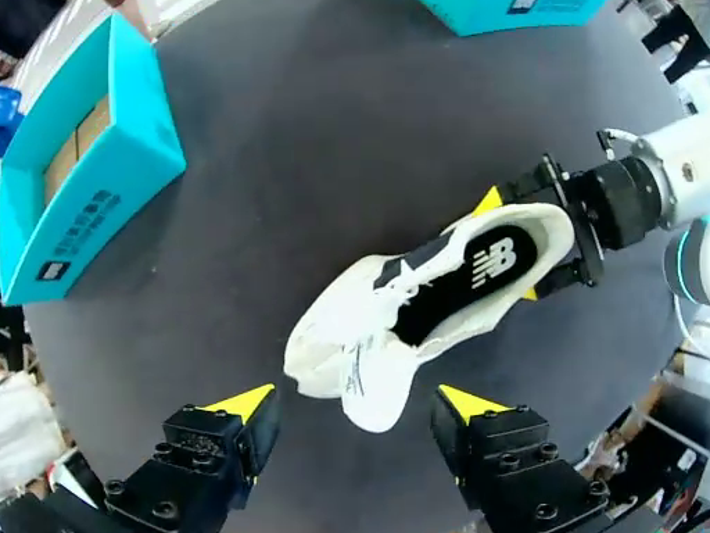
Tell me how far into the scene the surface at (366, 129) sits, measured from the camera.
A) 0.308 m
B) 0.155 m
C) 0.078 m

A) 0.308 m

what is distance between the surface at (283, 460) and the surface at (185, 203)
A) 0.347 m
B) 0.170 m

A) 0.347 m

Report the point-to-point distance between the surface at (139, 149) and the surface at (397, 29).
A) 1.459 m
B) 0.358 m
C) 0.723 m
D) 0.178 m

B) 0.358 m

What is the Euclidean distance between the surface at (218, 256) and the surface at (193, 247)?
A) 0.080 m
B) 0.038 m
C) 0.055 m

B) 0.038 m

